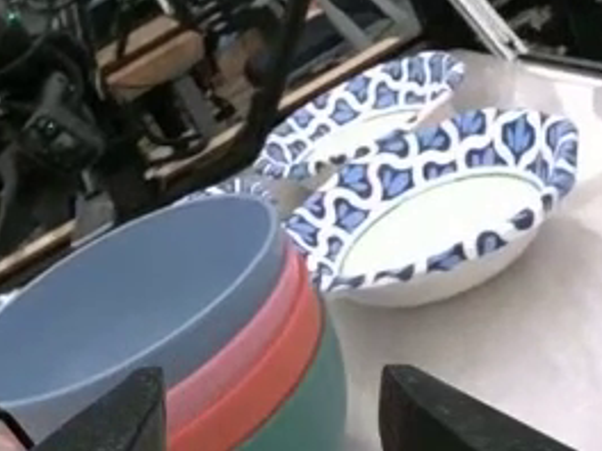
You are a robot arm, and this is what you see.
Let me check the distance from the point at [238, 256] to the point at [135, 299]. Give it in centimetres. Leave out the unit.
Answer: 6.2
Can you tell how far the point at [258, 115] is from the camera, in centimetres? Leave out the unit.
Answer: 64.6
Measure the straight-line distance from the point at [498, 363] to the point at [425, 183]. Give it in centimetres. Leave out the unit.
Answer: 15.3
What distance separates the point at [498, 363] from the camera, in centimetres? Leave out the unit.
Answer: 34.2
How far is it from the point at [258, 115] over to the point at [539, 290], in centimetres? Leave out the unit.
Answer: 33.5
Estimate how far from the lens the point at [135, 299] is. Give it in centimetres. Leave out the unit.
Answer: 35.2
